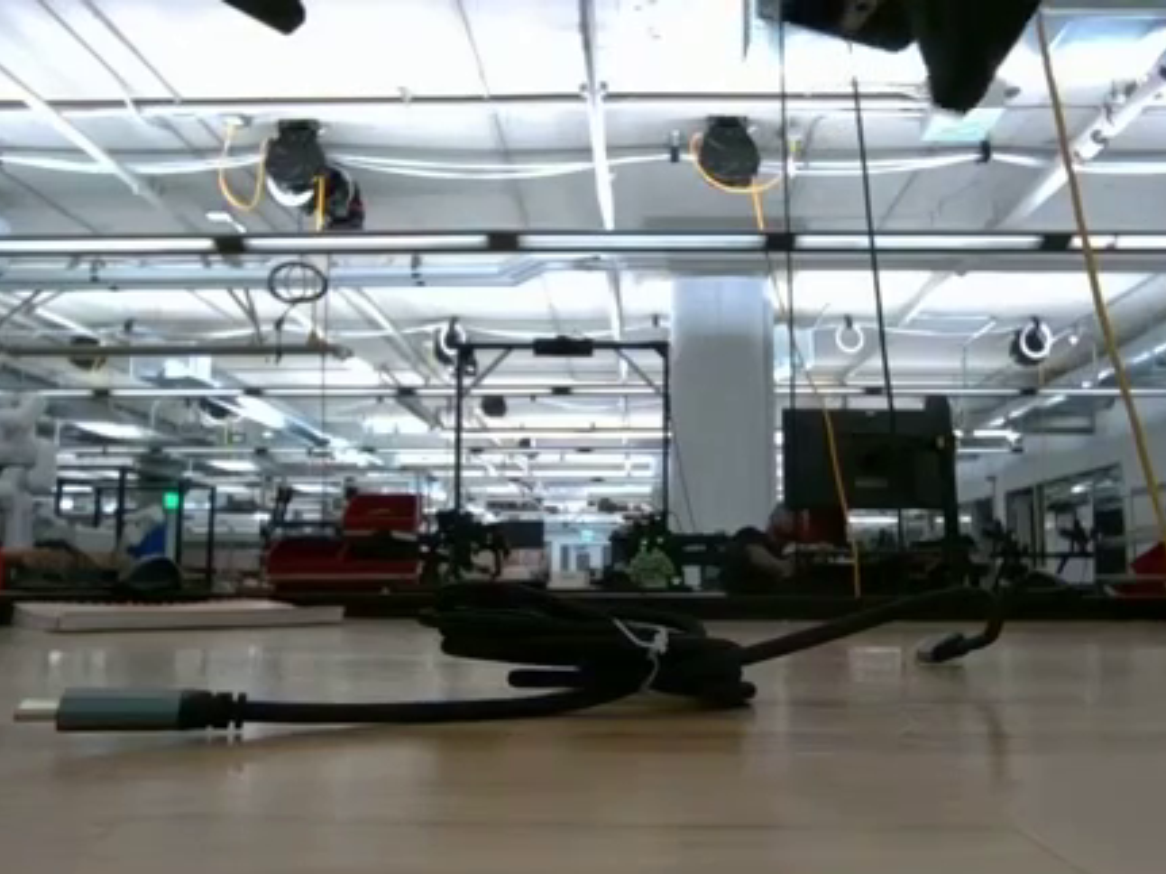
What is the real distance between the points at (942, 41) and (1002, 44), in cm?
1.7
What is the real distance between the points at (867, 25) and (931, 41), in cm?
10.3
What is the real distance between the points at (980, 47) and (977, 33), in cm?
0.4
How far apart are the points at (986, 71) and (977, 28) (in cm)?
1.2
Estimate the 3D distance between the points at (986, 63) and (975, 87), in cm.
0.7
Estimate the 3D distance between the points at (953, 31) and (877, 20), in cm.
11.9
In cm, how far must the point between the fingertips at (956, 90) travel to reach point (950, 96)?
0.2
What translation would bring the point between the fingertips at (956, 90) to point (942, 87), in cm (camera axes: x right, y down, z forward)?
-0.4, -0.1, 0.0
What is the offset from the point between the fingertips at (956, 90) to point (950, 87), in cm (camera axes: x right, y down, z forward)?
-0.3, 0.1, -0.3
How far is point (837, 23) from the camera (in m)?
0.348
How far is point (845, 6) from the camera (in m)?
0.349
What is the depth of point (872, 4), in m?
0.341
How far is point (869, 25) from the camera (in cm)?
35.2
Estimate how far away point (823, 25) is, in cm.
34.9
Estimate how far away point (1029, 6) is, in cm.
25.4
